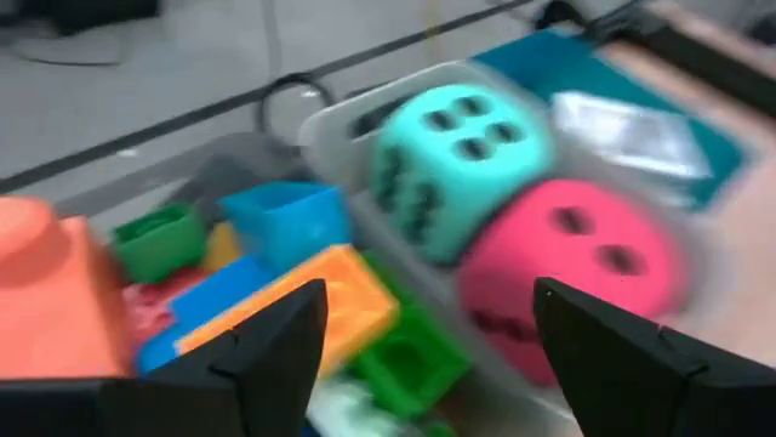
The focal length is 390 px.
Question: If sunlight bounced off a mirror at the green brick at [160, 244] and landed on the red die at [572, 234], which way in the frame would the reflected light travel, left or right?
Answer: right

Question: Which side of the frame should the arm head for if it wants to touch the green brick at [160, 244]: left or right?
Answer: left

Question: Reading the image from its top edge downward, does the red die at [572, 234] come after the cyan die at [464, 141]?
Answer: yes

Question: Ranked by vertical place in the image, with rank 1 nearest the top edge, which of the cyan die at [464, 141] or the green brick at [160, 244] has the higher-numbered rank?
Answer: the green brick

